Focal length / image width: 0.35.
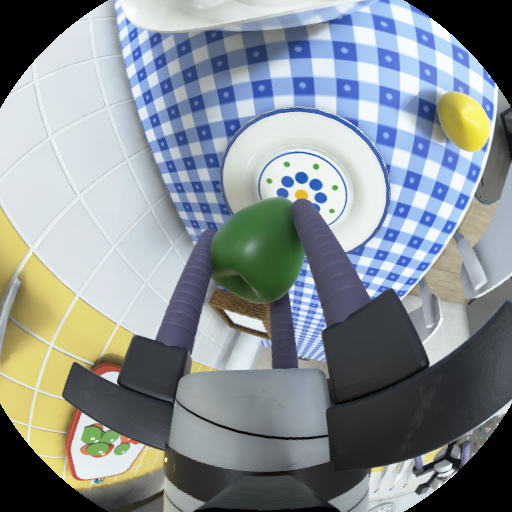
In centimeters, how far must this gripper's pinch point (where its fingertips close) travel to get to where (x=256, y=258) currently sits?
4.9

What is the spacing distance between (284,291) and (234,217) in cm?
5.6

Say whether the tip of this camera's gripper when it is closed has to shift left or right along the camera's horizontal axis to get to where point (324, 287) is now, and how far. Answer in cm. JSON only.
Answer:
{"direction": "right", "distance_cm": 1.7}

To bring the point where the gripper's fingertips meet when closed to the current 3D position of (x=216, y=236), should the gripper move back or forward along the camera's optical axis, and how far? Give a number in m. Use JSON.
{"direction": "back", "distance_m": 0.028}

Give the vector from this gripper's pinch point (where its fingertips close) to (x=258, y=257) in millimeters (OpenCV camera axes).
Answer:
(-4, 12, -46)

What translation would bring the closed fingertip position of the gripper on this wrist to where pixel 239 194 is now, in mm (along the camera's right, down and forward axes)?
(-28, -72, 90)

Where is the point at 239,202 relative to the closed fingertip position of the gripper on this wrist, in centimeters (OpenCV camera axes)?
(-2.9, -6.3, 10.0)

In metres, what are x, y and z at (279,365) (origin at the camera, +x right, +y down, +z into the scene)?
(0.014, 0.065, 0.092)

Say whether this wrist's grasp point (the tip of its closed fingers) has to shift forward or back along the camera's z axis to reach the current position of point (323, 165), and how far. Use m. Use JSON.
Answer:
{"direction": "forward", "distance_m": 0.027}

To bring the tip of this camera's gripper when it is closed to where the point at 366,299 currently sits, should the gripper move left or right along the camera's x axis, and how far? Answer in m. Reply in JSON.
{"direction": "right", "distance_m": 0.027}

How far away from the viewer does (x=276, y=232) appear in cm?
10.0

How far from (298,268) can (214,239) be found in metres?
0.056

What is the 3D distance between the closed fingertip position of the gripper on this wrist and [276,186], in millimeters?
105

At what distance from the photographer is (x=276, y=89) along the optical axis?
12.4cm

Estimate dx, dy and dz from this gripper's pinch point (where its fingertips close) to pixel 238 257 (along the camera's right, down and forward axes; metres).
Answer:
(-0.015, 0.012, -0.047)

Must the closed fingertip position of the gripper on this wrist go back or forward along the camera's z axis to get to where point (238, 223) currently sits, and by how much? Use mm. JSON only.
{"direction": "back", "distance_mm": 37}

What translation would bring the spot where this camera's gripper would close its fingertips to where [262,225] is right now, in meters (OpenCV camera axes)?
(-0.002, -0.006, -0.041)

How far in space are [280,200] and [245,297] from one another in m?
0.071

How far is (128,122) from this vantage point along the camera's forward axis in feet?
0.577

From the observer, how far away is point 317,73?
0.317 ft
